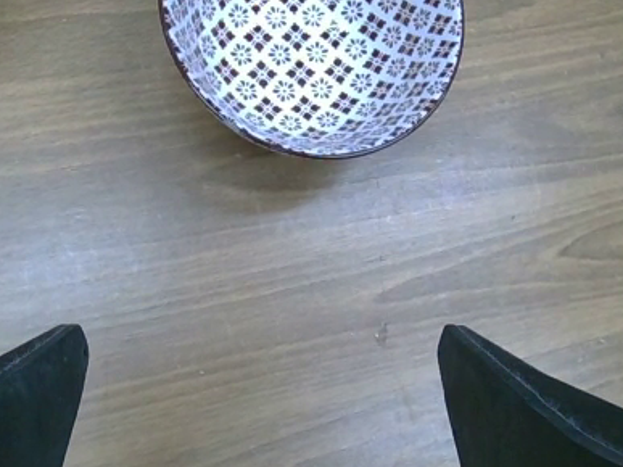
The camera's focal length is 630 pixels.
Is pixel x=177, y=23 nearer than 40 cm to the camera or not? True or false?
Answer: True
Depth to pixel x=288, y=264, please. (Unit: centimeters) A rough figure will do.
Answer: 28 cm
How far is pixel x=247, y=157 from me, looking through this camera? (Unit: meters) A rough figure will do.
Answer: 0.28 m
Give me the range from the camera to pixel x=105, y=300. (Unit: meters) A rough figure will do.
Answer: 0.26 m
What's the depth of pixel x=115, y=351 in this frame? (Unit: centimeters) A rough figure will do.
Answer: 26 cm
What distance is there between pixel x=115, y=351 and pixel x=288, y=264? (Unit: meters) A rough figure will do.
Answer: 0.08 m
